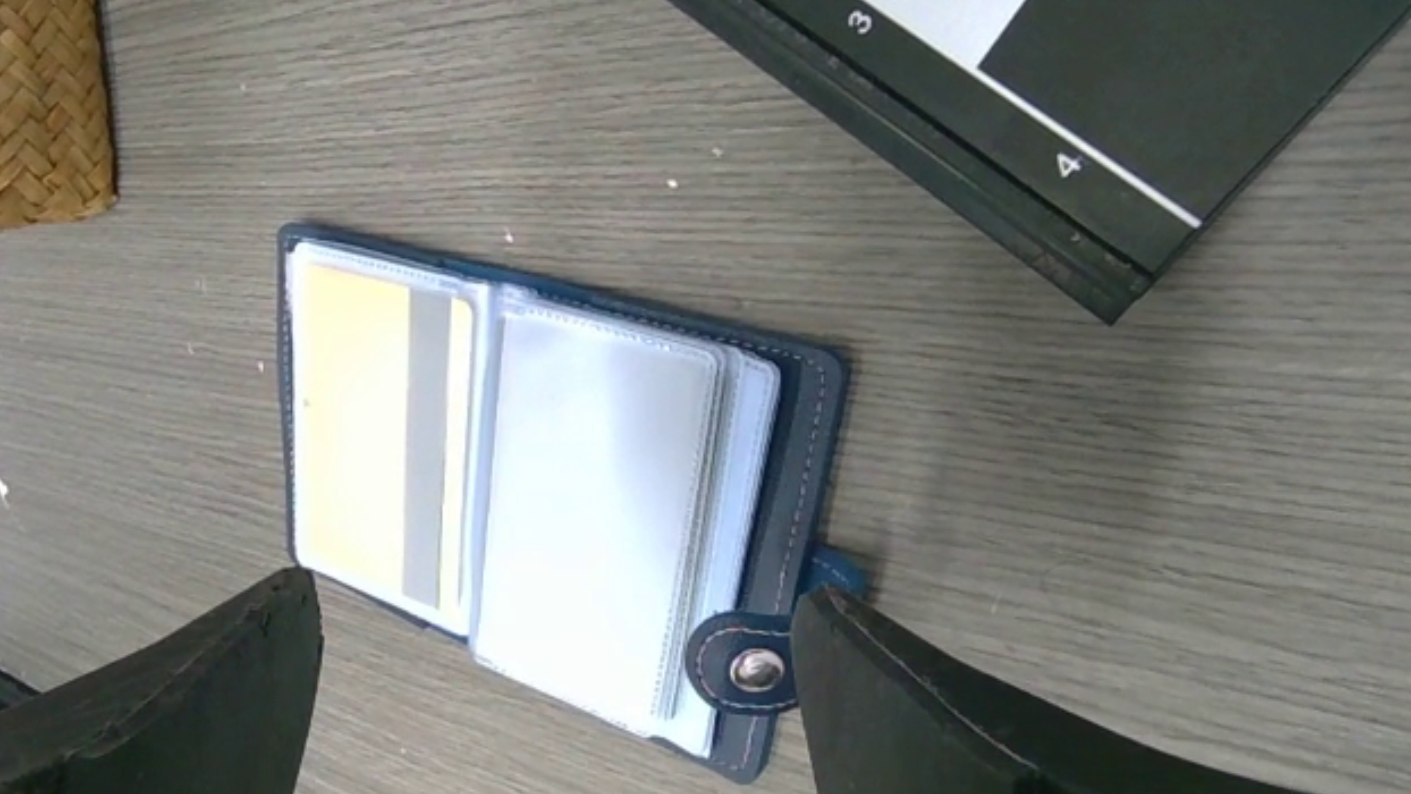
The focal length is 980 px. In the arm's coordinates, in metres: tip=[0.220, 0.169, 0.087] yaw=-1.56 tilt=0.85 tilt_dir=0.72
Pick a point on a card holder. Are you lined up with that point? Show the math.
Card holder: at (559, 443)
Spot straight below the gripper: (752, 495)
Offset right in the image ≈ -0.047 m
Offset up in the image ≈ 0.005 m
Image right, in the arm's axes = (cos(yaw), sin(yaw)) = (cos(-1.56), sin(-1.56)) = (0.011, -1.000)
Image up, in the arm's axes = (-sin(yaw), cos(yaw)) = (1.000, 0.011)
Move = offset right × image right + offset up × image up = -0.047 × (0.011, -1.000) + 0.005 × (1.000, 0.011) = (0.004, 0.047) m
Target = tip + move = (0.220, 0.169) + (0.004, 0.047) = (0.224, 0.216) m
Length of the move = √(0.004² + 0.047²) = 0.047 m
Lined up (within 0.02 m)? 0.047 ≥ 0.02, so no
